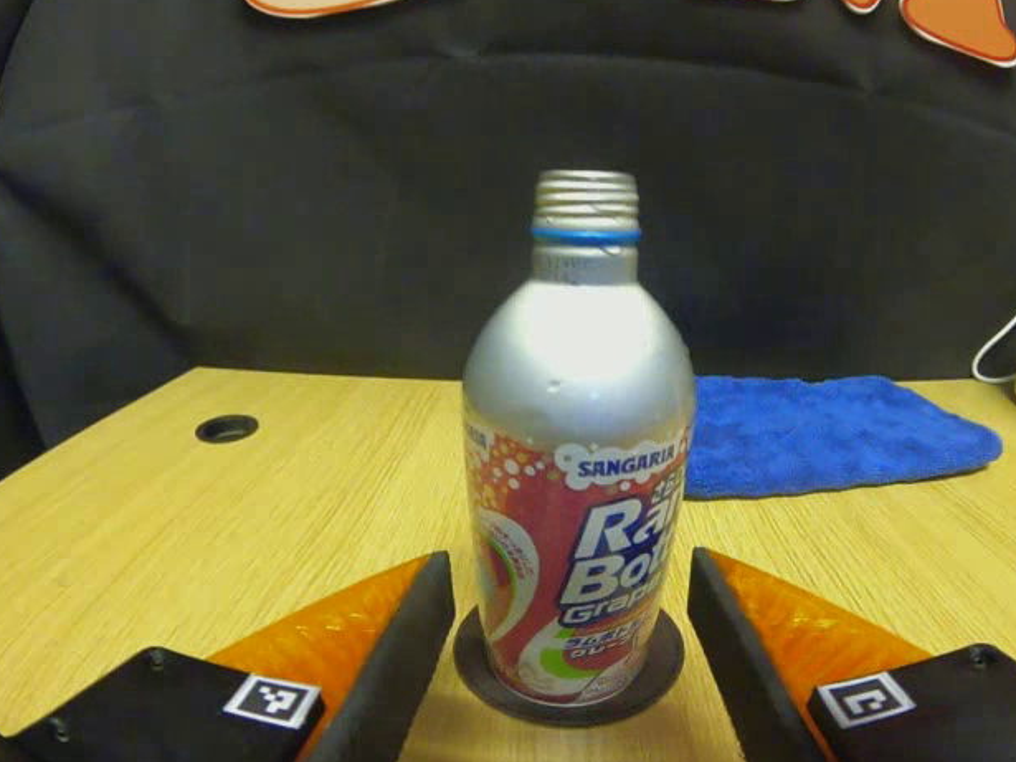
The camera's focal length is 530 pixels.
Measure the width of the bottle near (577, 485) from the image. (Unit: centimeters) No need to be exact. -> That'd be about 5 cm.
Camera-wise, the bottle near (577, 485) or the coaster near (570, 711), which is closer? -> Pretty sure it's the bottle.
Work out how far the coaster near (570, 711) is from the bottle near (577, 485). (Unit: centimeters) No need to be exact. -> It comes to 12 cm.
